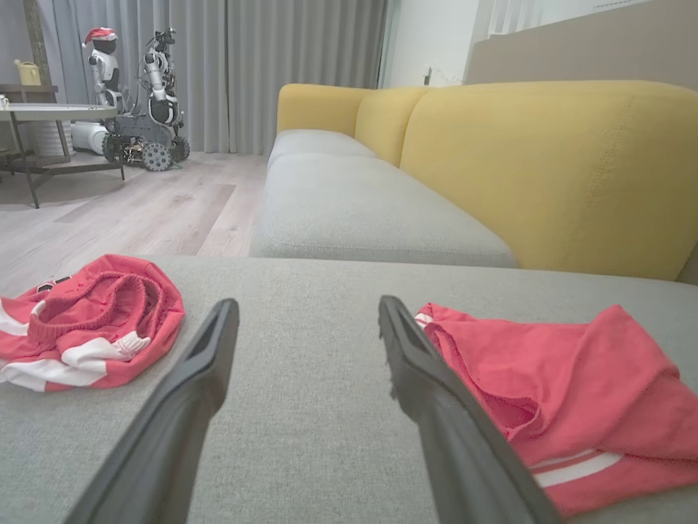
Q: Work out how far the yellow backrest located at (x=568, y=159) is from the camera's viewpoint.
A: 74 cm
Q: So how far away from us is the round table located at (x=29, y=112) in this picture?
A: 147 cm
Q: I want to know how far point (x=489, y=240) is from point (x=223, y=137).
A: 336 cm
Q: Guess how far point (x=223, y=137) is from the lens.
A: 353 cm
